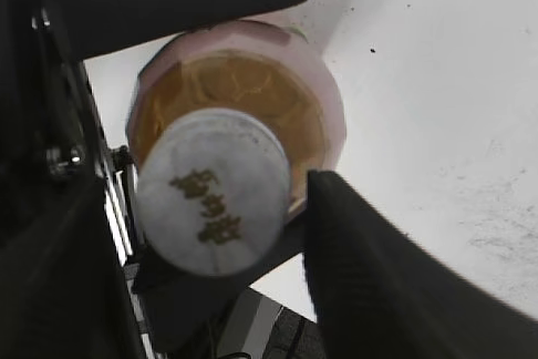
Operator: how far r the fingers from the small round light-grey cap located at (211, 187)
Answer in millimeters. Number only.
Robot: 36
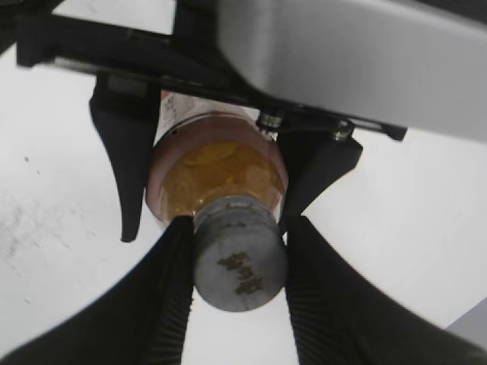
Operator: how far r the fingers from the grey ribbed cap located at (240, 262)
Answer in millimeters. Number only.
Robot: 23
